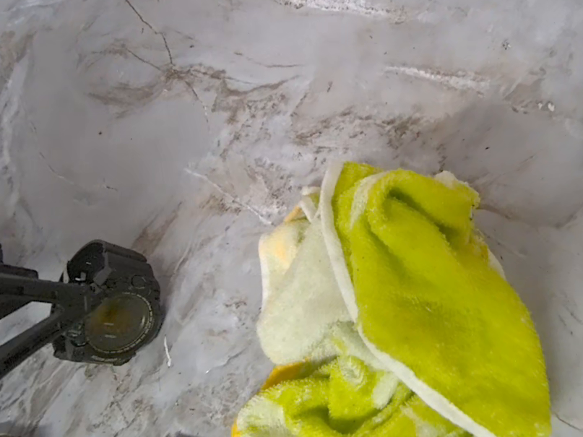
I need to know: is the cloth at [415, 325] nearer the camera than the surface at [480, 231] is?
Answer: yes
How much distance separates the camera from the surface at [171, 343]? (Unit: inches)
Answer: The surface at [171, 343] sits about 13.5 inches away.
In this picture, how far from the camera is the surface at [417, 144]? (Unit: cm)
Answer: About 28.1 centimeters from the camera.
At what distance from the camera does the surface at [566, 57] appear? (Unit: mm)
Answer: The surface at [566, 57] sits about 242 millimeters away.
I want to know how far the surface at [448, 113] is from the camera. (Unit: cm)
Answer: Roughly 27.5 centimeters.
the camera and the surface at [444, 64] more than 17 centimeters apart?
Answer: yes
